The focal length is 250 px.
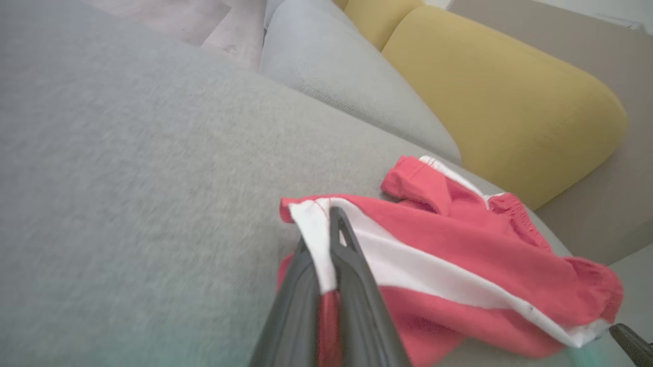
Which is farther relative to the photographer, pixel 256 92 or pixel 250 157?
pixel 256 92

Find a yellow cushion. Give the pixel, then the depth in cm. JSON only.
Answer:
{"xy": [500, 97], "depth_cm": 71.8}

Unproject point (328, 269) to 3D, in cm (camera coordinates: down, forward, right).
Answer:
(2.2, 7.6, 0.0)

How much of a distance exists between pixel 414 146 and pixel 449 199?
0.194m

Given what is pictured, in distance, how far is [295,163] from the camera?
19.6 centimetres

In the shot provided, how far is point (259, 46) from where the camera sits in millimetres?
1481

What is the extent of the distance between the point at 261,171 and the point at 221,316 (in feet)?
0.311

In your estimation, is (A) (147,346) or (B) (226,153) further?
(B) (226,153)

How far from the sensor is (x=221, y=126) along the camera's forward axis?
18.4 cm

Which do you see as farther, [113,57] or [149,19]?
[149,19]

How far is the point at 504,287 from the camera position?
16.2cm

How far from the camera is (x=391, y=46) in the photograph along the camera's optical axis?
1363 millimetres

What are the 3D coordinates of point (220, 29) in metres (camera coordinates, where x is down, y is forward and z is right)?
(-0.933, 1.365, -0.602)

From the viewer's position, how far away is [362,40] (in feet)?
3.709

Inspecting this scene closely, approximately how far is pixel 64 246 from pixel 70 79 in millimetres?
121

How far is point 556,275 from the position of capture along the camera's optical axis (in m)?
0.190

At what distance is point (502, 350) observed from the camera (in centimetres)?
17.3

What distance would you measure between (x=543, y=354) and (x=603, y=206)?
81.4 cm
